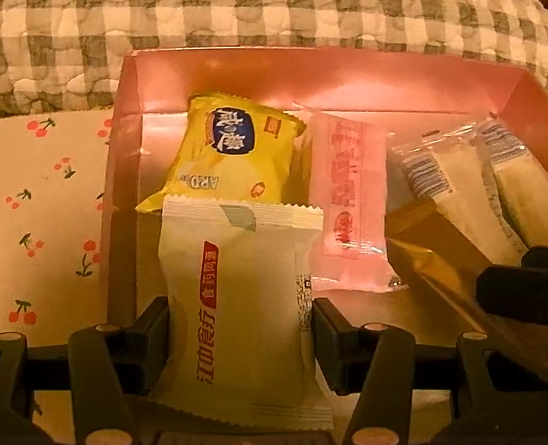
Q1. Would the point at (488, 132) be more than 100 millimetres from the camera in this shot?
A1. yes

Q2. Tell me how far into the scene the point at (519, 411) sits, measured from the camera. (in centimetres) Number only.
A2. 6.4

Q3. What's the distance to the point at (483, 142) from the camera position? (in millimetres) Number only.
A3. 240

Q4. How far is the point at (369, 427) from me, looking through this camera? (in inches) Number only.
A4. 2.5

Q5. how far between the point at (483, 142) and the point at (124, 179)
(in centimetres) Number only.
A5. 19.5

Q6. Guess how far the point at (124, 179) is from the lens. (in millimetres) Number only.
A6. 187

